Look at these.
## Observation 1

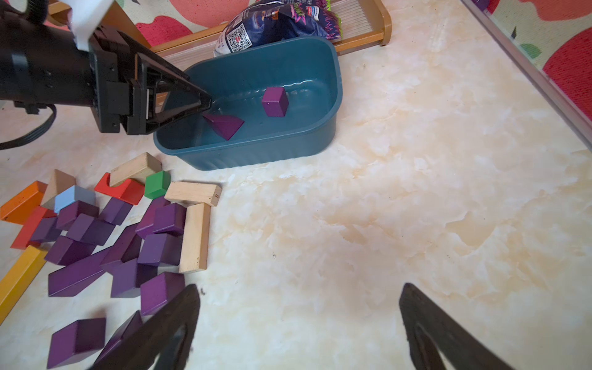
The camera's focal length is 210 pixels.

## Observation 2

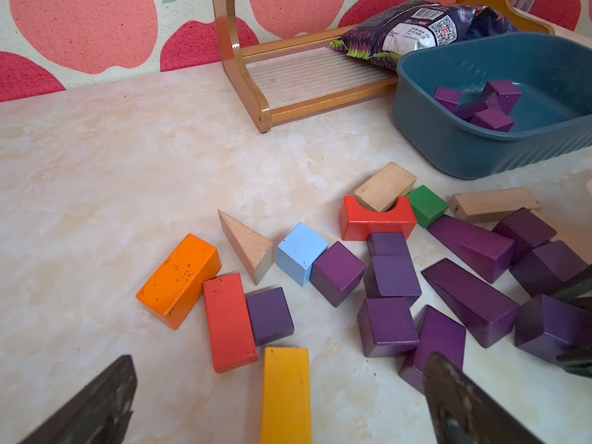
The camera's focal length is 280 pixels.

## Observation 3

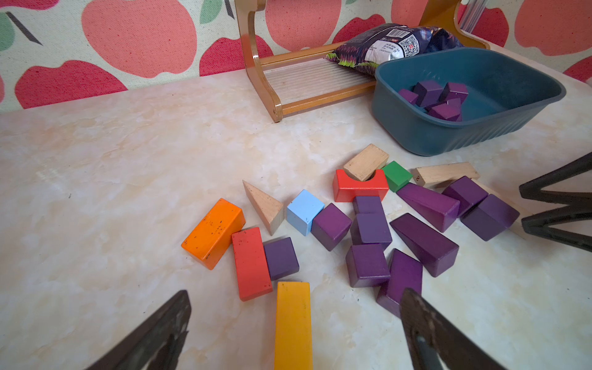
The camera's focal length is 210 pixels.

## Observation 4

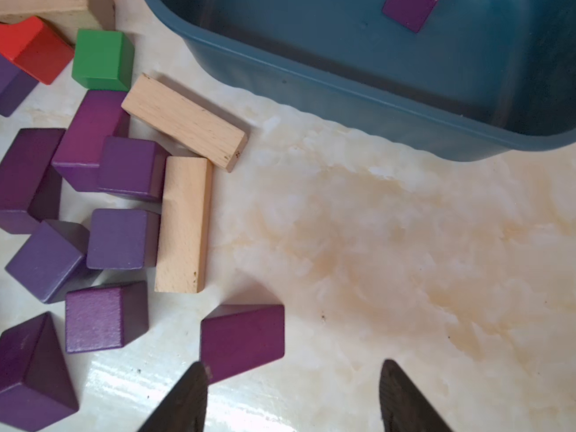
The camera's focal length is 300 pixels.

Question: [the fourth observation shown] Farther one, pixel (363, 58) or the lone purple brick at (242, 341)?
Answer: pixel (363, 58)

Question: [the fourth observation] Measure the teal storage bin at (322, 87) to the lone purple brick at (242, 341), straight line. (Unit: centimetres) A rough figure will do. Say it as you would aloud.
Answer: thirteen centimetres

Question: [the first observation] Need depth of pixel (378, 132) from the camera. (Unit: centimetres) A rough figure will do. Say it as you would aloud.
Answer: twenty-eight centimetres

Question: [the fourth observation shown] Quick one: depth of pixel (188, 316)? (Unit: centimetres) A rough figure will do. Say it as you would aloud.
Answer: eighteen centimetres

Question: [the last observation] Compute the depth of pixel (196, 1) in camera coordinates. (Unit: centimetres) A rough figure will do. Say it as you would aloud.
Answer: nineteen centimetres

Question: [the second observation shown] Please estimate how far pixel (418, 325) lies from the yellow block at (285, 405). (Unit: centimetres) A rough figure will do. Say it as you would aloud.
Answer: eleven centimetres

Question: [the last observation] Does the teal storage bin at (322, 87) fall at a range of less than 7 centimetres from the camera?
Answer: no

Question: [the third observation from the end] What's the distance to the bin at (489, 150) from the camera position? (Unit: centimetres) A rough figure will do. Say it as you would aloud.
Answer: twenty-seven centimetres

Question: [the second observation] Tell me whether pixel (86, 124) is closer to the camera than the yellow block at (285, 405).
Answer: no

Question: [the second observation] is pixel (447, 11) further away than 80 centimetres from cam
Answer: no

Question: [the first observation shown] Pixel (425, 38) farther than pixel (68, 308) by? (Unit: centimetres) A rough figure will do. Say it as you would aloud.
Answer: eight centimetres

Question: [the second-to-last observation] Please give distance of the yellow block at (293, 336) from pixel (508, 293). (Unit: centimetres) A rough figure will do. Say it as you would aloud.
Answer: twenty-one centimetres

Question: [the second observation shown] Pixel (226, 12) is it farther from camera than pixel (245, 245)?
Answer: yes

